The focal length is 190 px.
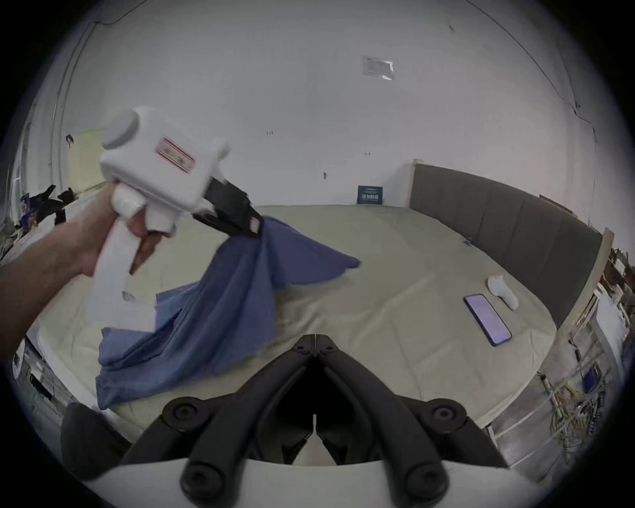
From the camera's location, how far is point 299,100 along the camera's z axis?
863 mm

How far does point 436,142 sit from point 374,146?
0.49 meters

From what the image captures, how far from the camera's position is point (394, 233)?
0.71 m

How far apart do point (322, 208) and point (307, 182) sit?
0.716ft

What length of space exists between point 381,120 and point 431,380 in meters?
1.29

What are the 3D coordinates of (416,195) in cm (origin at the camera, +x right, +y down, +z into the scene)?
(61.7, -36.5, 103.3)

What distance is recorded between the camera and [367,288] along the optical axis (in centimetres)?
43.4

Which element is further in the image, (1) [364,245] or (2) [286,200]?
(2) [286,200]

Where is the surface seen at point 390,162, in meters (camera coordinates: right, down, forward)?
(0.475, -0.601, 1.081)

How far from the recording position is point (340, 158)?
1058 millimetres

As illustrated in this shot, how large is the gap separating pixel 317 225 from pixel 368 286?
1.401 ft

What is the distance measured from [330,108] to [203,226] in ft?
3.19

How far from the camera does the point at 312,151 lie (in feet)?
3.36

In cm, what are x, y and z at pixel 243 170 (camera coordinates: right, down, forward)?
(-46.2, -52.1, 103.8)

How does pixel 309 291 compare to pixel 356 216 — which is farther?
pixel 356 216

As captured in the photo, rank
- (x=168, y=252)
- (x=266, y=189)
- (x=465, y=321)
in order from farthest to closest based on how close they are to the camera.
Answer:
(x=266, y=189) → (x=168, y=252) → (x=465, y=321)

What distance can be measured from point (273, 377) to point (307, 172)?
1.16 metres

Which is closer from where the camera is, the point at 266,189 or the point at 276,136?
the point at 276,136

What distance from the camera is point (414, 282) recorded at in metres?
0.44

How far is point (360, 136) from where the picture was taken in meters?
0.99

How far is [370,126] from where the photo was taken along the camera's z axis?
96.3 cm

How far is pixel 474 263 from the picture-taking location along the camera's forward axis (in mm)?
492

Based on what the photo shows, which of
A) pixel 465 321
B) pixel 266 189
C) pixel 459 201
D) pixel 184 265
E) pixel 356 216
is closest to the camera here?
pixel 465 321
